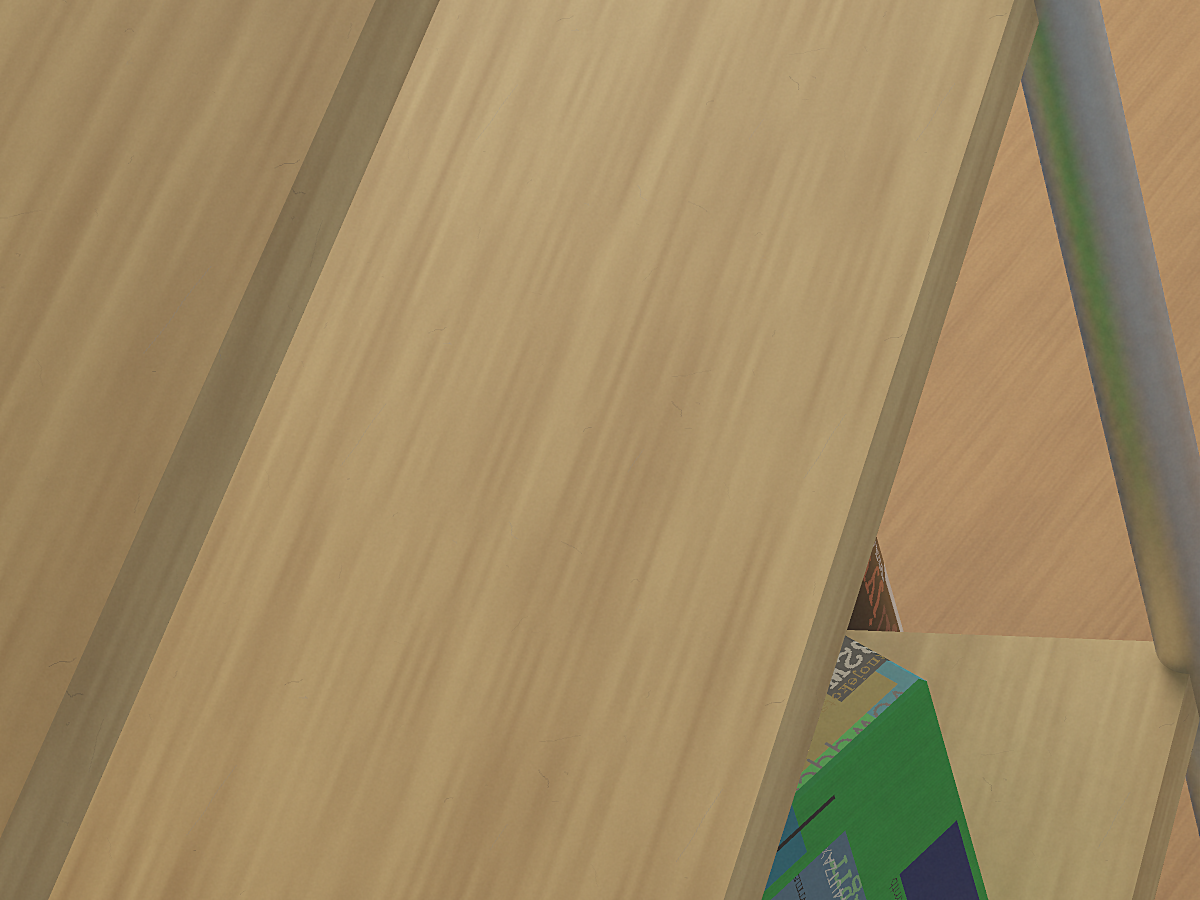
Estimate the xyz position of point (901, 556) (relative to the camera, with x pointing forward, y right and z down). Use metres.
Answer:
(1.170, 0.069, 0.024)

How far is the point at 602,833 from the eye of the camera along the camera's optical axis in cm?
67.3

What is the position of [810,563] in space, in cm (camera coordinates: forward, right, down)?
(69.9, 2.9, 1.5)

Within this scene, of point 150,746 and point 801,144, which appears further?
point 801,144

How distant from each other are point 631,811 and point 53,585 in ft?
0.636

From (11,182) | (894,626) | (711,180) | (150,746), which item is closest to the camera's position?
(11,182)

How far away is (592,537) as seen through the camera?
2.340 ft

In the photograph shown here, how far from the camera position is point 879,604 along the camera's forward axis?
1029mm

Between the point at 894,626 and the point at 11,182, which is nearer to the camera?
the point at 11,182

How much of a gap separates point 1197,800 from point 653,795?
25.9 cm

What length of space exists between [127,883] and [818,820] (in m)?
0.147

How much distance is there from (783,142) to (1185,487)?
12.9 centimetres

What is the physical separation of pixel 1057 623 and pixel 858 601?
13.7cm

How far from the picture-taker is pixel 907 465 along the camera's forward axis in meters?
1.191

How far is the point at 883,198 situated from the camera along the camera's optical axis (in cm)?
75.0

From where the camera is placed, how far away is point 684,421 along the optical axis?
0.726 m

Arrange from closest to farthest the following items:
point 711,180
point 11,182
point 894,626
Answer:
point 11,182 < point 711,180 < point 894,626

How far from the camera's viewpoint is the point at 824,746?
797mm

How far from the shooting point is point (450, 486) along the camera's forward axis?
728 millimetres

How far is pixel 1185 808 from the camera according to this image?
3.595 feet

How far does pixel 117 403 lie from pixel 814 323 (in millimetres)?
239

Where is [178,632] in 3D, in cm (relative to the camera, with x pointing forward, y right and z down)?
(71.9, -5.9, 2.6)
